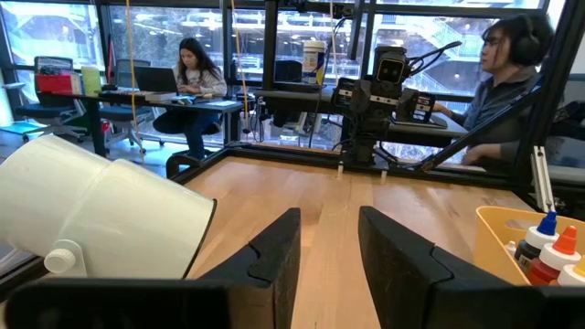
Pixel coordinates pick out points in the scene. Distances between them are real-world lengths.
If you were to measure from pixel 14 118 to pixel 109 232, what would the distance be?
4.945 meters

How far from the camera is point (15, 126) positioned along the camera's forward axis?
3546 millimetres

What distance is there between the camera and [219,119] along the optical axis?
263.7cm

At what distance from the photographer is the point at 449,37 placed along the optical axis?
126.62 inches

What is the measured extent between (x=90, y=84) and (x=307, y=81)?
179.2 cm

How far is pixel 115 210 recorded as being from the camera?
22.6 centimetres

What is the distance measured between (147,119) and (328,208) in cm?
277.3

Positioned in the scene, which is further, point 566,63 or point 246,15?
point 246,15

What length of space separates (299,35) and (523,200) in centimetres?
275.0

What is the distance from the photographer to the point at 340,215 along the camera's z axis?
53.7cm

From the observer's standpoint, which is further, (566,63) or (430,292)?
(566,63)

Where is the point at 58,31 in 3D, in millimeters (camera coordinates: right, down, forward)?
(-2856, -1644, 3539)

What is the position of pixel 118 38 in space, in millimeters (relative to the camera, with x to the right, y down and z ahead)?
(-2070, -1507, 3430)

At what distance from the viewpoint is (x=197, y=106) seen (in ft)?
6.530

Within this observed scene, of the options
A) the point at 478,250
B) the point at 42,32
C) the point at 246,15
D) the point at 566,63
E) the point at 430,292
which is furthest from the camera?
the point at 42,32

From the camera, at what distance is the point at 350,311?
0.325m

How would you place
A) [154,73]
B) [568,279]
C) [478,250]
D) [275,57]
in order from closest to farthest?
1. [568,279]
2. [478,250]
3. [275,57]
4. [154,73]

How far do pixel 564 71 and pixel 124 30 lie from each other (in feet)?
13.199

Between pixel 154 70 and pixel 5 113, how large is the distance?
9.697 ft

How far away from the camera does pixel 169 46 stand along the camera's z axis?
3414mm

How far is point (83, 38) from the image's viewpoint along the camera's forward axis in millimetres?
3522

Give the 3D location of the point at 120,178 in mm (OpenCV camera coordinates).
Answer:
(-144, 9, 242)

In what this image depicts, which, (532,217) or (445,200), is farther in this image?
(445,200)
